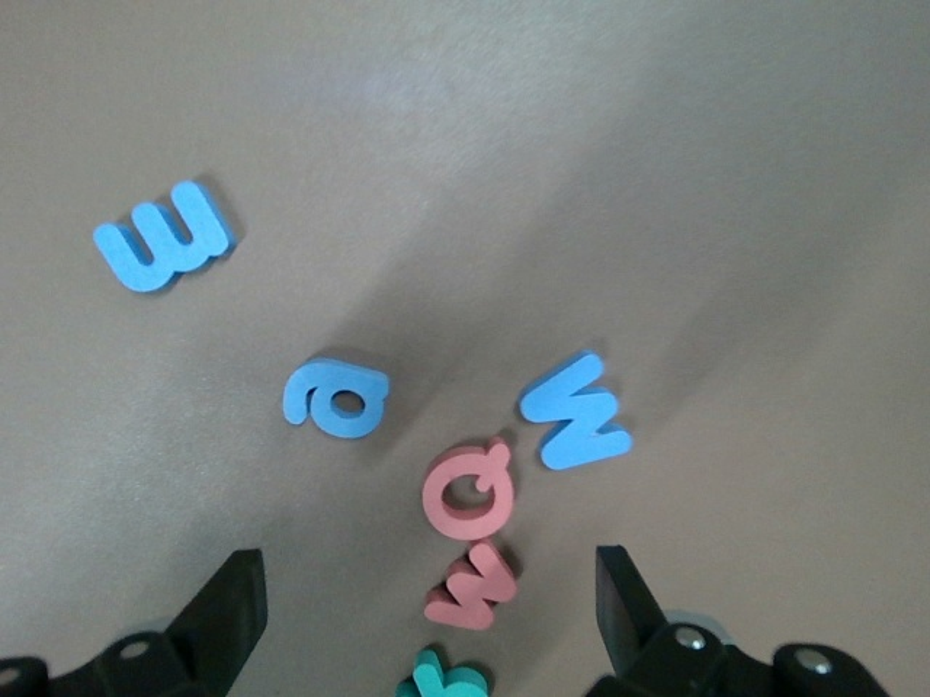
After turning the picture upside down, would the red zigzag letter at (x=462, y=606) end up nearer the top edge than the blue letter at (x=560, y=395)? yes
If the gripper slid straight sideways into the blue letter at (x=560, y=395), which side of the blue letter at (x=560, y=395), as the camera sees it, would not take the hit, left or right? right
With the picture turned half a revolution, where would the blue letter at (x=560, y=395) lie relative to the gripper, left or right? left
